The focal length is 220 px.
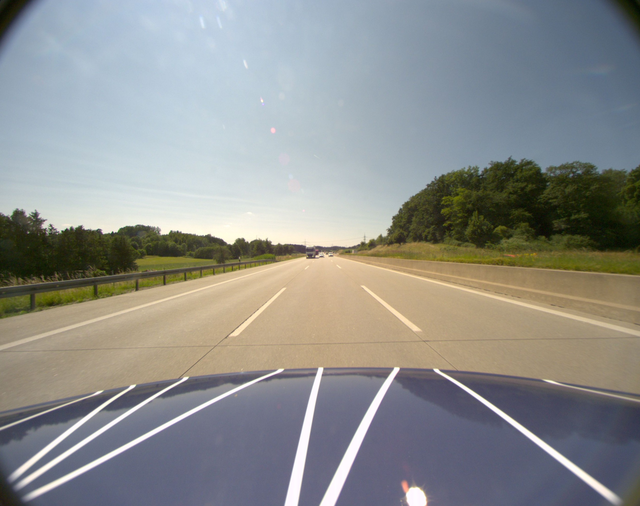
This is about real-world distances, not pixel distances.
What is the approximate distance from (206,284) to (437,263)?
13.1 m

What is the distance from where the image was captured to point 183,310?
275 inches

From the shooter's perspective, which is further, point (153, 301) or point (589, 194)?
point (589, 194)

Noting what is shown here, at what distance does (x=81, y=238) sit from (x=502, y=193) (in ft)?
421

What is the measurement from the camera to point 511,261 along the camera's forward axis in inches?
347

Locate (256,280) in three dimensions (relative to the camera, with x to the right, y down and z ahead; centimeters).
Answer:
(-418, 161, 1447)

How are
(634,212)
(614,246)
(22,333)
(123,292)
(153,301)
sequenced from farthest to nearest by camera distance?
(634,212) → (614,246) → (123,292) → (153,301) → (22,333)

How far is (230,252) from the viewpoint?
56947mm

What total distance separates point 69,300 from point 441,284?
15349 millimetres

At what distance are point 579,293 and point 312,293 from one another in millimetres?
7568

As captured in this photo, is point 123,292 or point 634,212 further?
point 634,212

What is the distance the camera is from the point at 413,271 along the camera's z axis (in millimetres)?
14901

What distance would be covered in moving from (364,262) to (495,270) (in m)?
23.3

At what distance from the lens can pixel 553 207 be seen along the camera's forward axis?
214 feet

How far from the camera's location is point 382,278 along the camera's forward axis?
13.3 meters

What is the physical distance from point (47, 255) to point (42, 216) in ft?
35.7

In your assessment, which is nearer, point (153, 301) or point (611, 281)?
point (611, 281)

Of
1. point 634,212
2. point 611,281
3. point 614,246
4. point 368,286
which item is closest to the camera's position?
point 611,281

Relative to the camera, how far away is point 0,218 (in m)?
48.7

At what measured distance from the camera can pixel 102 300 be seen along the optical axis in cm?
891

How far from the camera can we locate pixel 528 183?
64.9 meters

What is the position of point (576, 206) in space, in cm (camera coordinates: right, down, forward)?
(6174, -1182, 5435)

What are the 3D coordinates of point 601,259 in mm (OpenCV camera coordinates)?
(8080, 100, 6472)
